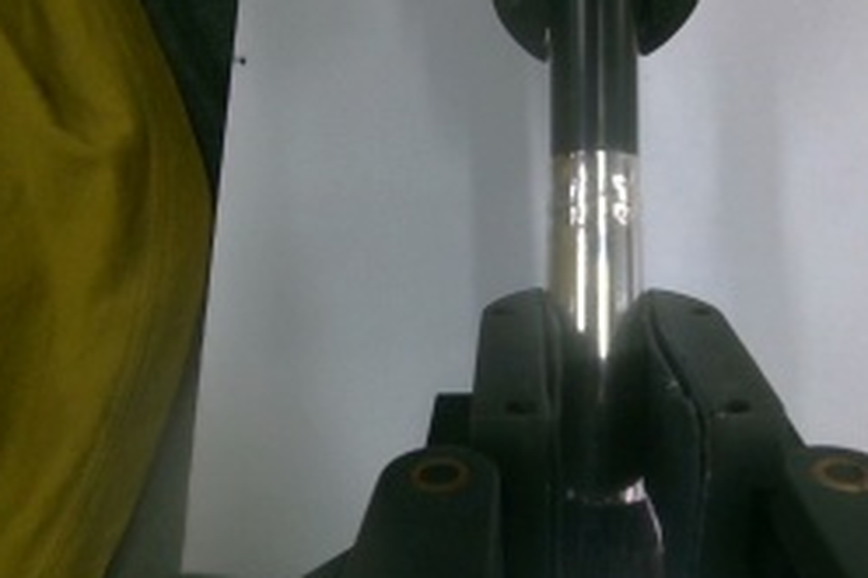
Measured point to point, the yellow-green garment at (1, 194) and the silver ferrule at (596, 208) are 22.0 centimeters apart.
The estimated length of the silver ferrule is 2.2 centimeters.
